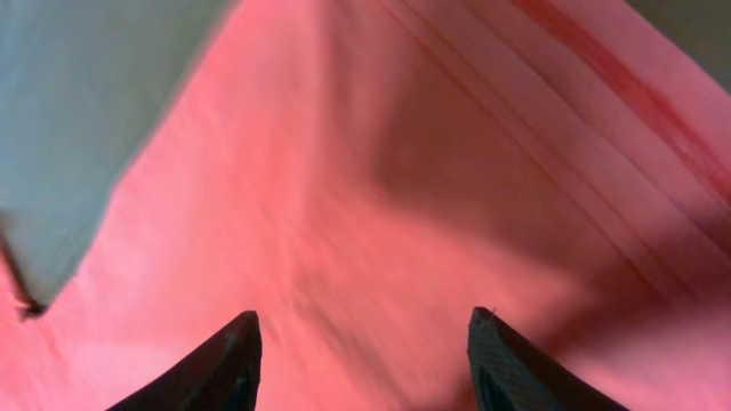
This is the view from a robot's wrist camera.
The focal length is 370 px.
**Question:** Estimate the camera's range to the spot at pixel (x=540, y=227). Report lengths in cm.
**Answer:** 12.4 cm from the camera.

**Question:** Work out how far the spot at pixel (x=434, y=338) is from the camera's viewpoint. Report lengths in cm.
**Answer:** Looks like 14.6 cm.

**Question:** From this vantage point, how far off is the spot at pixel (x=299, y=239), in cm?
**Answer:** The camera is 17.2 cm from the spot at pixel (x=299, y=239).

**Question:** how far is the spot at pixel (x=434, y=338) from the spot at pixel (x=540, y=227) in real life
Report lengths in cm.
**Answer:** It's about 5.9 cm.

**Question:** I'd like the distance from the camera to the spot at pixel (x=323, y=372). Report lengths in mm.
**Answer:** 174 mm.

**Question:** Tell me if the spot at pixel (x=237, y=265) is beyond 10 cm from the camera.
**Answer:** Yes.

